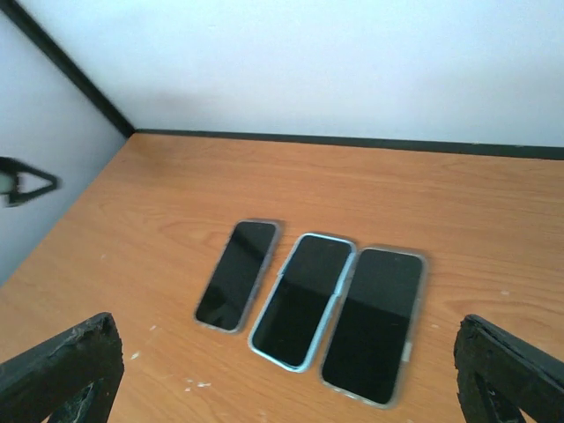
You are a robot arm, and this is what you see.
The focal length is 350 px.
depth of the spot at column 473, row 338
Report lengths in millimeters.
I'd estimate 86 mm.
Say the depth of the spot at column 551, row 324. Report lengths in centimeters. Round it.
Approximately 28 cm.
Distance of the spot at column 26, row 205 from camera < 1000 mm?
Yep.
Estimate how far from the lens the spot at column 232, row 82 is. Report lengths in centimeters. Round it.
Close to 56 cm.
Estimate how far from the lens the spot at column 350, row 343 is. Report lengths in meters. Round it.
That's 0.33 m.
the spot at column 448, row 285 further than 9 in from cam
Yep.
